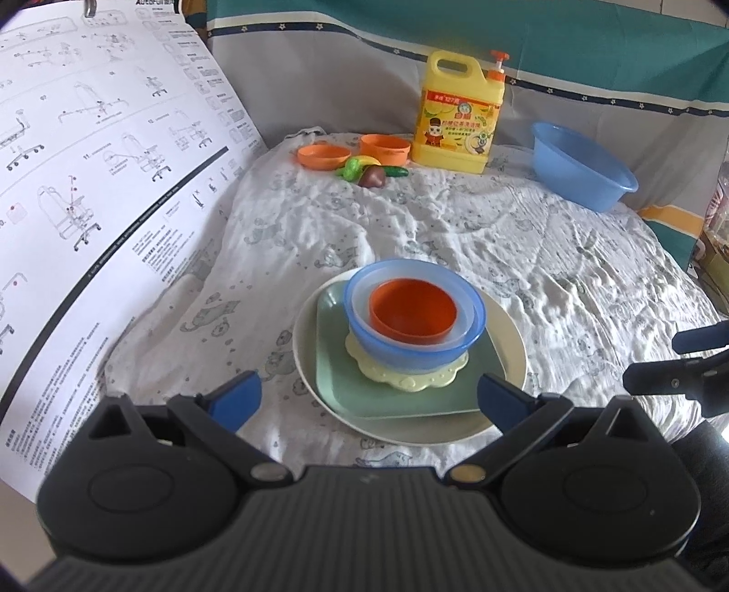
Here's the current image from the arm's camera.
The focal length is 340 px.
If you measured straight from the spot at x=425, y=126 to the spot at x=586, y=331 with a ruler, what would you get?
A string stretched from the spot at x=425, y=126 to the spot at x=586, y=331 would measure 446 mm.
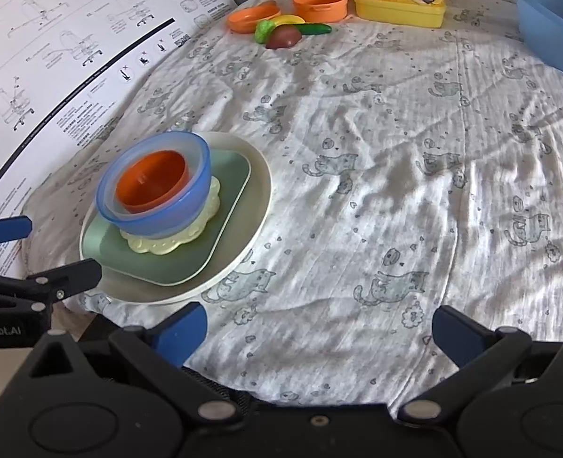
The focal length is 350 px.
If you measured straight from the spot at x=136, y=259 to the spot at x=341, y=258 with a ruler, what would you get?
A string stretched from the spot at x=136, y=259 to the spot at x=341, y=258 would measure 168 mm.
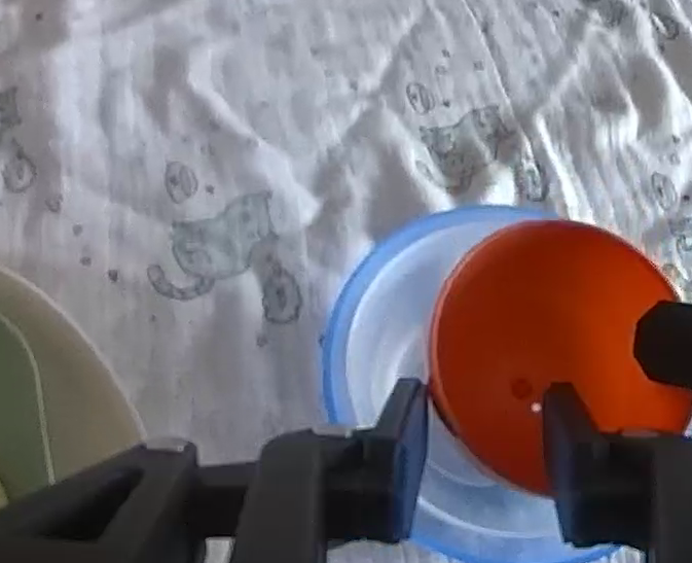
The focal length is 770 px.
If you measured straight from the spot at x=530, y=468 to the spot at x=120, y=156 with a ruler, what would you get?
A string stretched from the spot at x=530, y=468 to the spot at x=120, y=156 would measure 182 mm.
